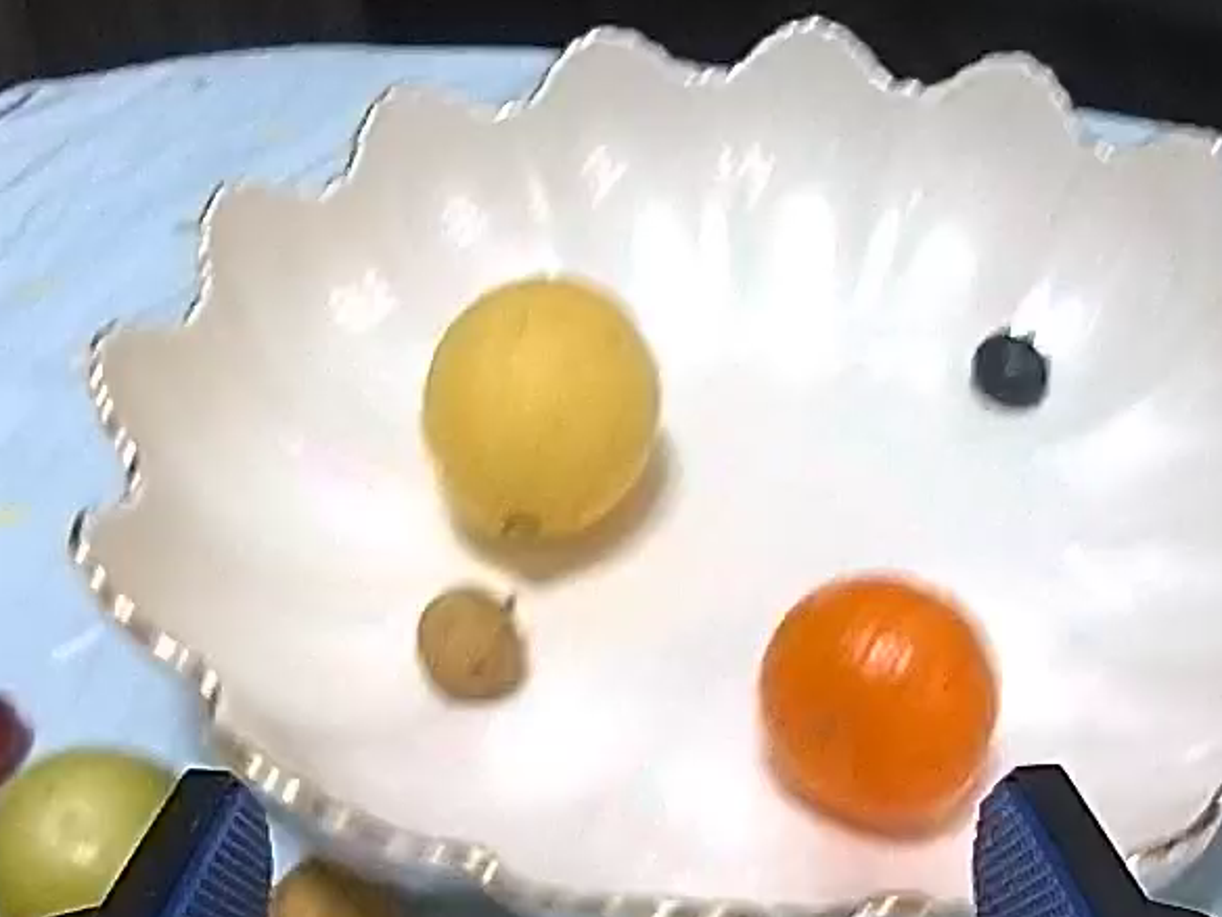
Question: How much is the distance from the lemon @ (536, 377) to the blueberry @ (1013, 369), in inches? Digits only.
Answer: 5.1

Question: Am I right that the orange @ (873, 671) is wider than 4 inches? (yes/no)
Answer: No.

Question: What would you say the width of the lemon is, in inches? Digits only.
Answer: 2.0

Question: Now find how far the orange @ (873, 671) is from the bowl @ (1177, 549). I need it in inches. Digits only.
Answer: 4.0

